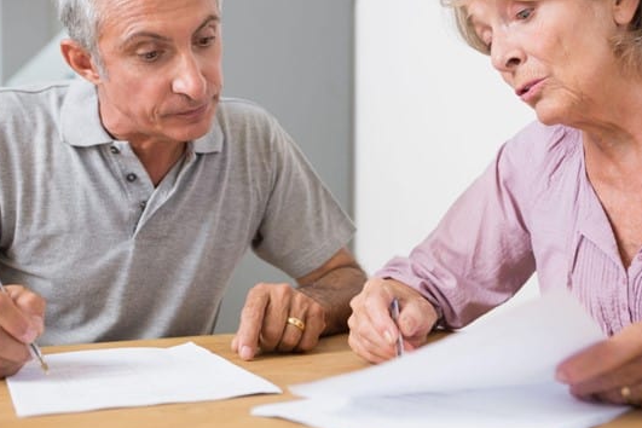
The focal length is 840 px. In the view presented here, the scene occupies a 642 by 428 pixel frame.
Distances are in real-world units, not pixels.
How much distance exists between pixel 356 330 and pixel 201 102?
0.54 metres

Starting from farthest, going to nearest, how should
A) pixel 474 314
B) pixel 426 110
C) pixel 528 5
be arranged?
pixel 426 110, pixel 474 314, pixel 528 5

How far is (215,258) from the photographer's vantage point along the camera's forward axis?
1532mm

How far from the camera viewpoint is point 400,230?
8.32ft

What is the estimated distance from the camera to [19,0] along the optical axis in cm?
448

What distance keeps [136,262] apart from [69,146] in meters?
0.23

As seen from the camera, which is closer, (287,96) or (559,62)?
(559,62)

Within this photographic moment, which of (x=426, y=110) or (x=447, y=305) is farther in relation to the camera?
(x=426, y=110)

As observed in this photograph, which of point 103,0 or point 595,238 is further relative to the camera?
point 103,0

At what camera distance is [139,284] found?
1.45 m

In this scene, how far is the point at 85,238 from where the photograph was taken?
56.2 inches

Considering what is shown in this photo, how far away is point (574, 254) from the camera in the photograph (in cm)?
114

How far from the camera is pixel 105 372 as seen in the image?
37.9 inches

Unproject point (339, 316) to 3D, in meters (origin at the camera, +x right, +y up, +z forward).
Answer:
(0.03, -0.16, 1.30)

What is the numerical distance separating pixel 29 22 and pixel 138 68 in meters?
3.43

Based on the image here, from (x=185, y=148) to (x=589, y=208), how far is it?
2.43 feet

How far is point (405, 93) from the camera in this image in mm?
2526

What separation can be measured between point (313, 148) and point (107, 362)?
5.89 ft

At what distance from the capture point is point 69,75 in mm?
2665

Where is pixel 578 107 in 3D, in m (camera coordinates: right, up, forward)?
(0.34, 0.14, 1.09)

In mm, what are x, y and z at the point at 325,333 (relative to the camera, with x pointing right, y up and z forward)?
(7, -181, 1274)

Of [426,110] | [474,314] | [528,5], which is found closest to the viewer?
[528,5]

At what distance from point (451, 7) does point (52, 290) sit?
0.81 m
